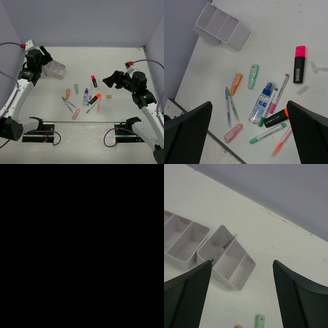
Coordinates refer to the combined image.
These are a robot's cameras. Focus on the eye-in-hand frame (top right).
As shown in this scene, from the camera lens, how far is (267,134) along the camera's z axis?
366 mm

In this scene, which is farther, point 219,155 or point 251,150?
point 219,155

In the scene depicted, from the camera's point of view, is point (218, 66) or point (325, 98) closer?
point (325, 98)

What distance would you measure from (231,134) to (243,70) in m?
0.226

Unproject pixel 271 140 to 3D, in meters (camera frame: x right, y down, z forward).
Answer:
(0.070, 0.161, 0.361)

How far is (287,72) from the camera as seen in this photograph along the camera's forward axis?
384 millimetres

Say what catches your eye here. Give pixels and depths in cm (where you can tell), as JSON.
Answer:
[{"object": "small clear cap", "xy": [302, 89]}, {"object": "green marker", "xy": [268, 133], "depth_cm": 36.4}, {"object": "orange-and-black highlighter", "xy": [275, 118], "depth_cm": 35.7}, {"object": "pink-and-black highlighter", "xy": [299, 65], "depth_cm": 35.3}, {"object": "blue-capped clear bottle", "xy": [261, 102]}]

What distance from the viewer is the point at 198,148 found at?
0.109 metres

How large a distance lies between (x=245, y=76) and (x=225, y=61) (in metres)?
0.138

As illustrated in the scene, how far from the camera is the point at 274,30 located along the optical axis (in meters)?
0.453

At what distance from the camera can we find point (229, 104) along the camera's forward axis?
493 mm

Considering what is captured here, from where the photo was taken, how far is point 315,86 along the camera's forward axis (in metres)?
0.328

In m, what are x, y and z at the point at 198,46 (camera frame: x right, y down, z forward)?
(-0.260, -0.195, 0.749)

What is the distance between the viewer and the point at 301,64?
35.1 centimetres

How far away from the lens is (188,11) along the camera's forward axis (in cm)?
75.4

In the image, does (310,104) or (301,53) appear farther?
(301,53)

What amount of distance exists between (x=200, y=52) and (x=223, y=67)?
0.233m

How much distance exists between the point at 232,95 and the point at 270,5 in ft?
1.182
